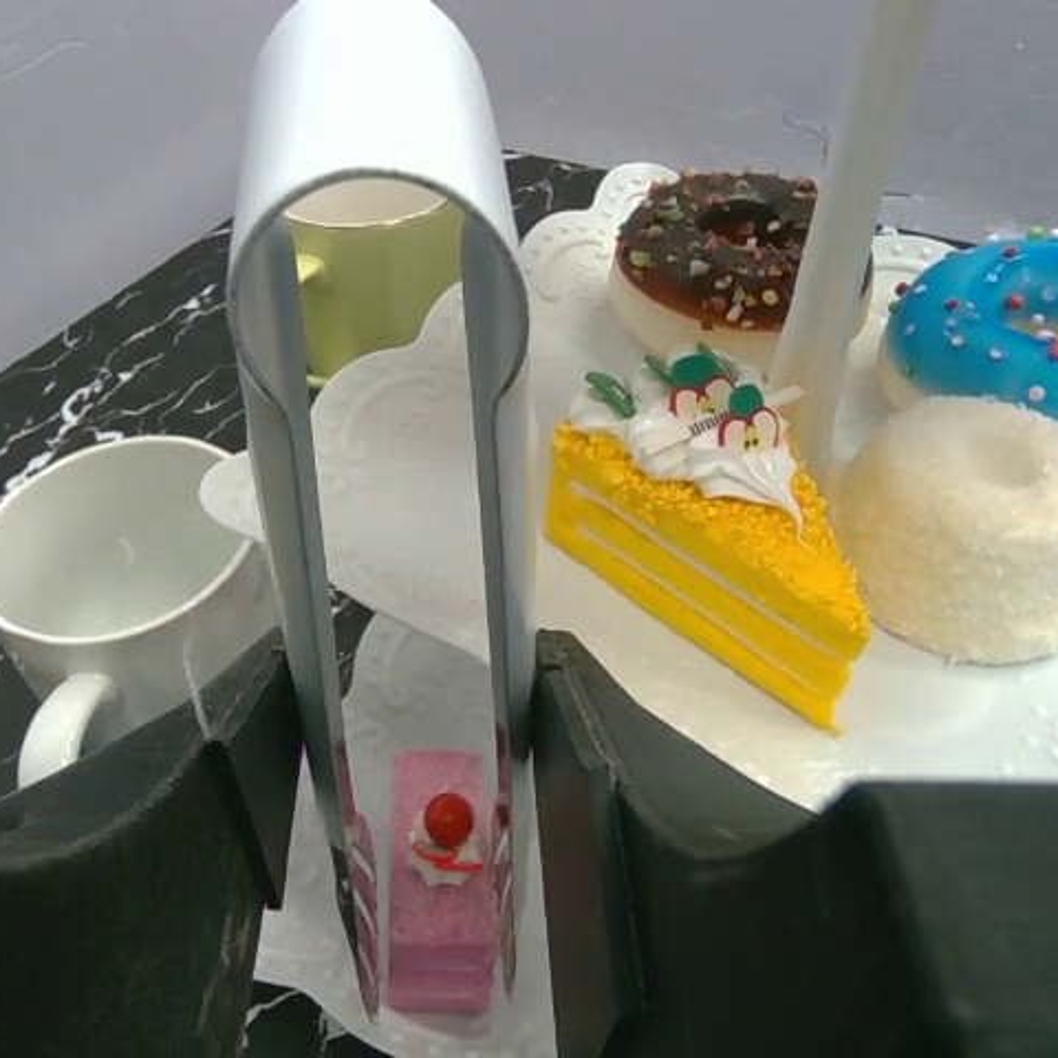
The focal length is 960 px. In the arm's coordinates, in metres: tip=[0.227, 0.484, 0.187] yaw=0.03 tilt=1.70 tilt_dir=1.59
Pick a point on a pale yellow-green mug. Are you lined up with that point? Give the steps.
Pale yellow-green mug: pixel (371, 225)
Where the gripper would land if lowered straight down: (416, 651)
Offset right in the picture ≈ -0.030 m
Offset up in the picture ≈ 0.249 m
Picture right, in the arm's axes = (cos(yaw), sin(yaw)) = (cos(0.03), sin(0.03)) = (1.000, 0.030)
Picture up, in the arm's axes = (-sin(yaw), cos(yaw)) = (-0.030, 1.000)
Move = offset right · picture right + offset up · picture up = -0.030 · (1.000, 0.030) + 0.249 · (-0.030, 1.000) = (-0.037, 0.248) m
Goal = tip + move = (0.227, 0.484) + (-0.037, 0.248) = (0.190, 0.732) m
Distance to move = √((-0.037)² + 0.248²) = 0.251 m
Lined up (within 0.02 m)? 0.251 ≥ 0.02, so no
